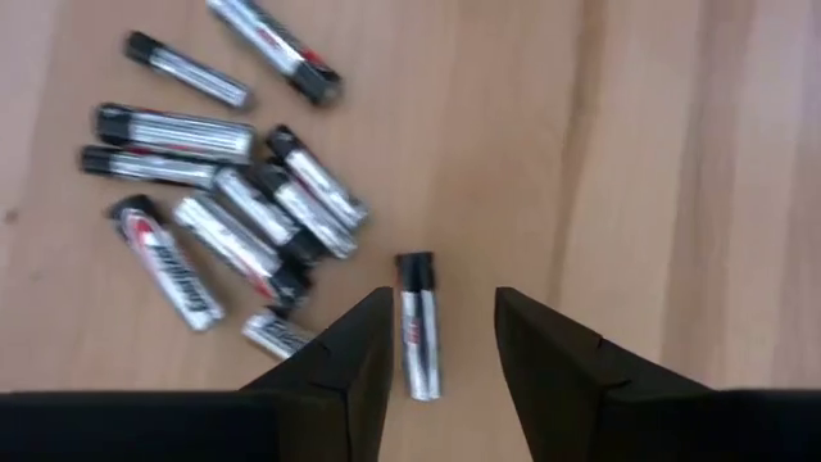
length estimate for the slim battery located at x=146, y=130: 4.9 cm
depth to the slim battery located at x=146, y=130: 13.3 cm
the slim battery located at x=146, y=130 - width: 1.3 cm
the silver battery located at x=270, y=331 depth value: 13.5 cm
the silver battery located at x=270, y=331 → the slim battery located at x=146, y=130 length: 7.6 cm
